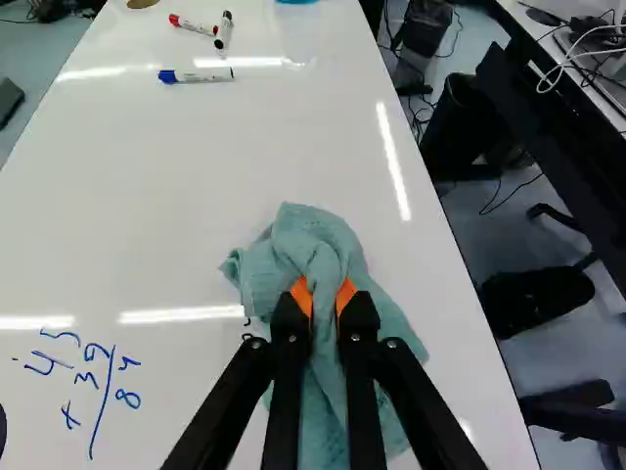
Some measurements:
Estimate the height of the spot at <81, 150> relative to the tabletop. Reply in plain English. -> It's 0.000 meters up.
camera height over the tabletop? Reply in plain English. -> The camera is at 0.247 meters.
